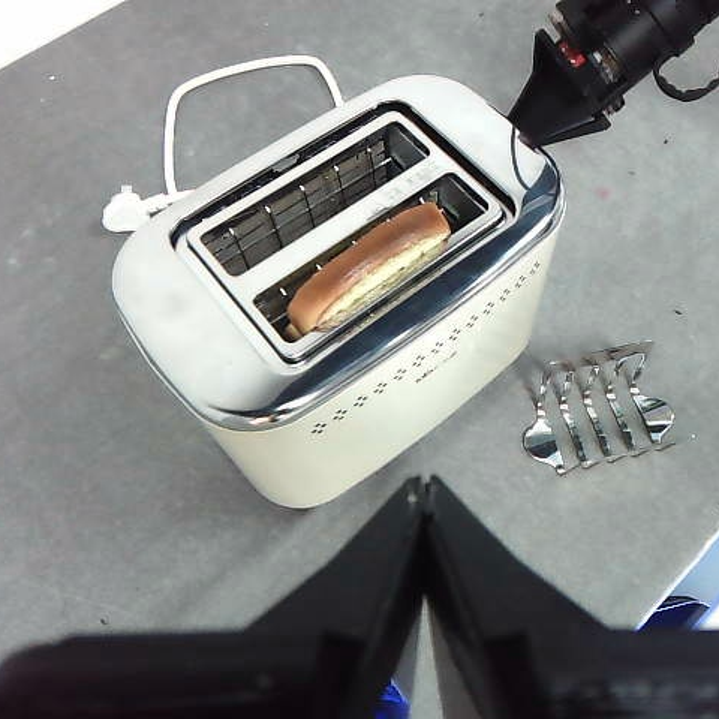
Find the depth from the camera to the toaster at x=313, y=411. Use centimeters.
The depth is 34.2 centimeters.
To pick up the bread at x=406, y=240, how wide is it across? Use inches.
Close to 1.2 inches.
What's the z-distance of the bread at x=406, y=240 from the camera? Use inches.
Estimated at 14.1 inches.
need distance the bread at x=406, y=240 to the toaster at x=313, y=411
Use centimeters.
Close to 10.2 centimeters.
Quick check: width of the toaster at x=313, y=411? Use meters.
Just about 0.248 meters.
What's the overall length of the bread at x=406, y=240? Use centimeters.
About 10.0 centimeters.
